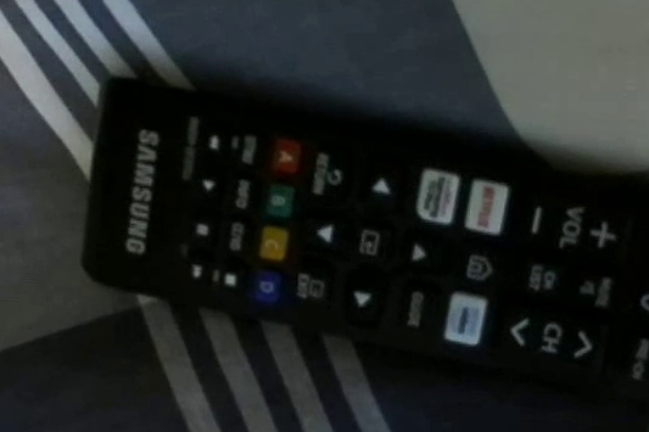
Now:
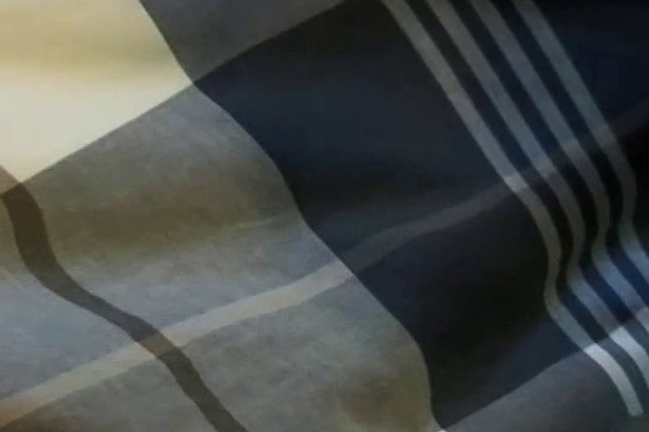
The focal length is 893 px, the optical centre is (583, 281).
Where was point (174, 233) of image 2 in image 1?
out of view
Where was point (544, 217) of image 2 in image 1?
out of view
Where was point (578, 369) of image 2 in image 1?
out of view
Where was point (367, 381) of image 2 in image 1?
out of view
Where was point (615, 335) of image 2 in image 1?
out of view
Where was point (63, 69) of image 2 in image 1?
out of view
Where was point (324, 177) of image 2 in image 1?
out of view
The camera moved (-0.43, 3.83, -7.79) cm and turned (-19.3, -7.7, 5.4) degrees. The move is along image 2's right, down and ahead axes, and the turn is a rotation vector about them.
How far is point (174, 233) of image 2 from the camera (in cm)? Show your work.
Match in image 1: out of view, so can't triangulate
Depth ≈ 29.5 cm
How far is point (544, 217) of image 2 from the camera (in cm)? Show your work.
Match in image 1: out of view, so can't triangulate
Depth ≈ 29.5 cm
